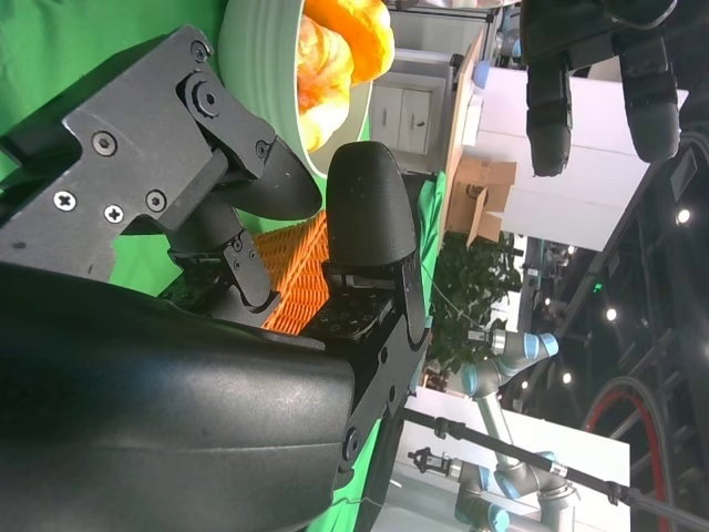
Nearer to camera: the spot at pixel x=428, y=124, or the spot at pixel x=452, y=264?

The spot at pixel x=428, y=124 is the nearer one.

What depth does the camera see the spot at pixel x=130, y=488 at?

0.07 meters.

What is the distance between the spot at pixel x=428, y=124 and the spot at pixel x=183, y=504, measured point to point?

roughly 2.16 meters

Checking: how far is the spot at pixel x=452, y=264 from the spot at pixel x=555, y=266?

It comes to 1.96 meters.

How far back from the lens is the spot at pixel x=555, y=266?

5.46 meters or so.

